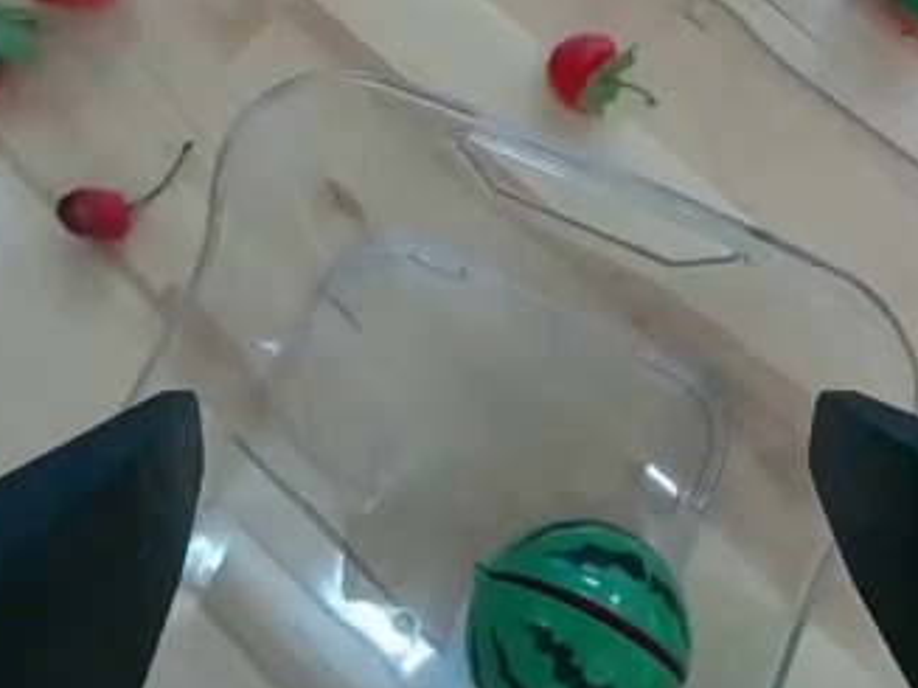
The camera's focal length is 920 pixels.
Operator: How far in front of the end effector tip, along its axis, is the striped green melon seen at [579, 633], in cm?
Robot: About 8.8 cm.
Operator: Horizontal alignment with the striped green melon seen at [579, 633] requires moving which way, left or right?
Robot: Right, I think.
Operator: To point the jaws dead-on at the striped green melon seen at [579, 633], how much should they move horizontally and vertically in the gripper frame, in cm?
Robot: It's 2.2 cm right and 11.0 cm down.
